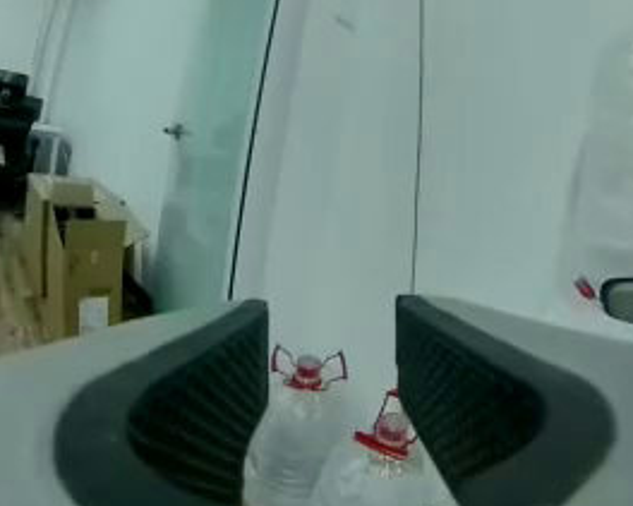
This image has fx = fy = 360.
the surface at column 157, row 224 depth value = 1.78 metres.
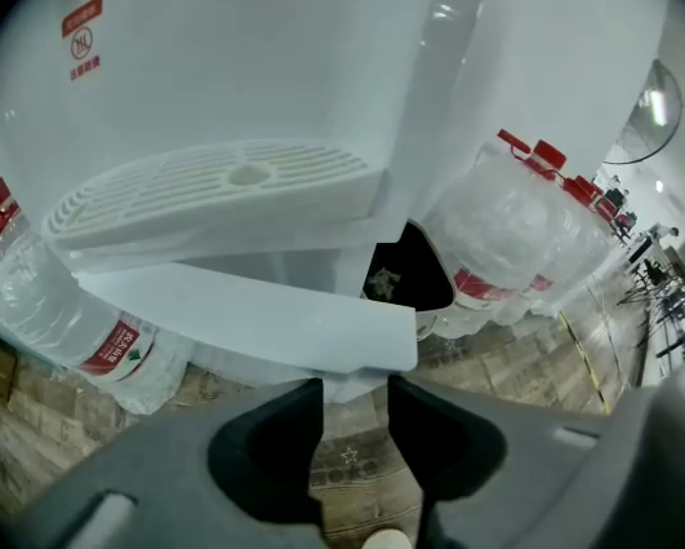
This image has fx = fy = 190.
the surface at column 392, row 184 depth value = 0.10 metres.
